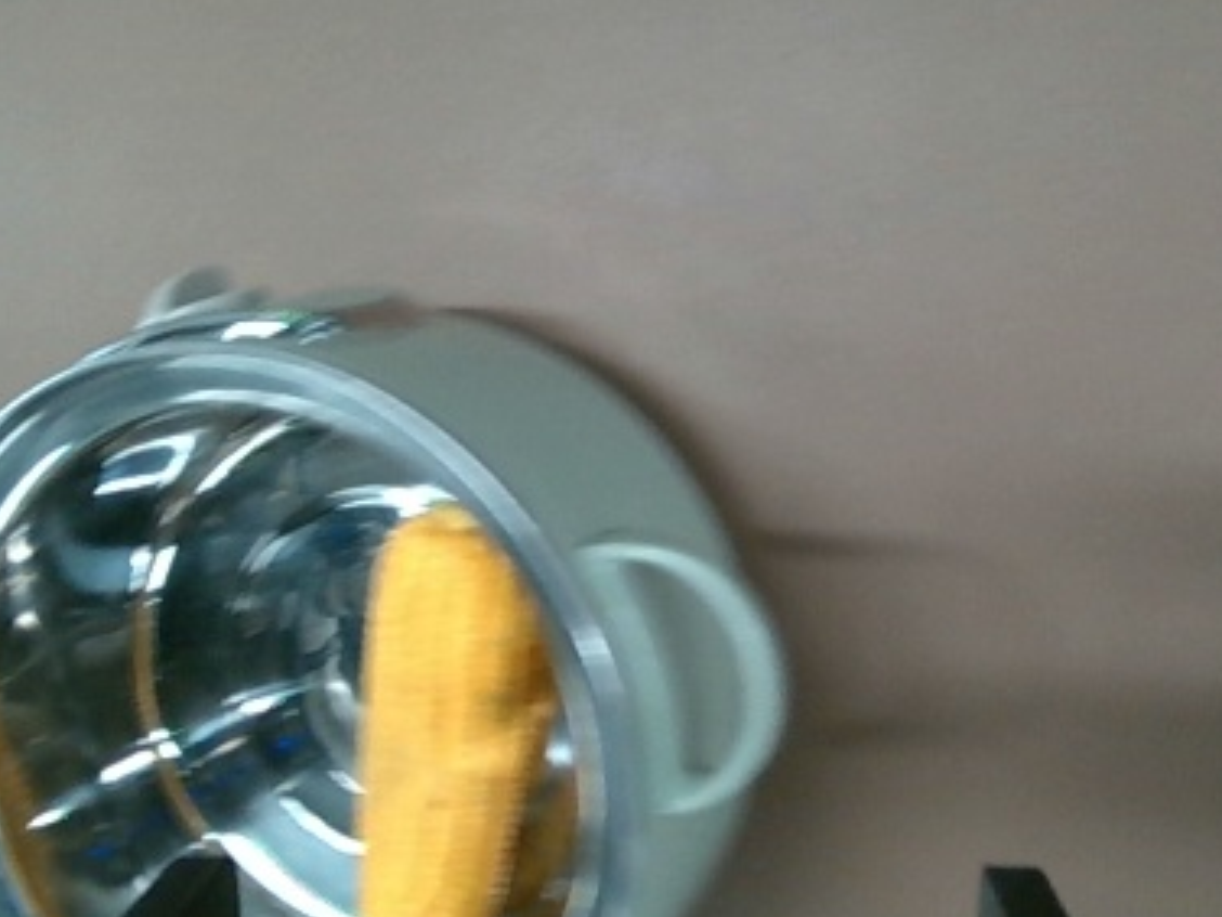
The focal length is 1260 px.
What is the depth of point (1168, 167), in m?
0.38
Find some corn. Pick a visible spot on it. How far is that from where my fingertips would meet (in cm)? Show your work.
Where the fingertips would meet: at (621, 896), depth ≈ 16.4 cm
Corn: at (459, 694), depth ≈ 33.3 cm
Ahead = object depth - fingertip depth = 33.3 - 16.4 = 16.9 cm
Right of the fingertips ≈ -5.4 cm
Down from the fingertips ≈ 0.8 cm
Distance = sqrt(ahead^2 + right^2 + down^2) = sqrt(16.9^2 + (-5.4)^2 + 0.8^2) = 17.8 cm
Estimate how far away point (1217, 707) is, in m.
0.39
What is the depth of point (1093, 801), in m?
0.41
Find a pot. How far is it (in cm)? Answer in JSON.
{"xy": [128, 580], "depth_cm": 39.1}
